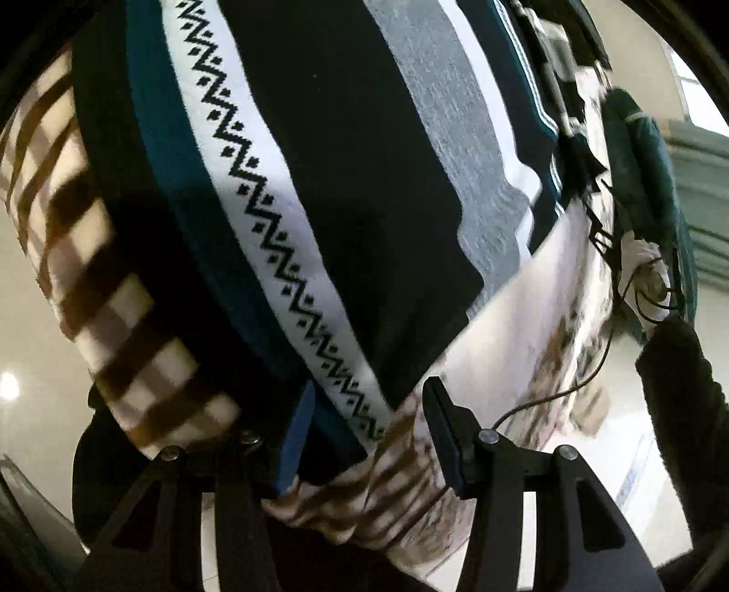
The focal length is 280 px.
Who's farther from the camera here, the blanket at (136, 364) or the surface at (546, 430)? Return JSON.
Answer: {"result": "surface at (546, 430)"}
Which is closest to the camera between the surface at (496, 243) and the sweater at (346, 181)? Return JSON.
Answer: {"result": "sweater at (346, 181)"}
please estimate depth for the surface at (265, 326)
(in mm) Return JSON.
Answer: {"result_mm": 92}
Judging from the image, how far is the blanket at (136, 364) from the sweater at (346, 181), in mm? Return JSON.
Answer: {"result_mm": 98}
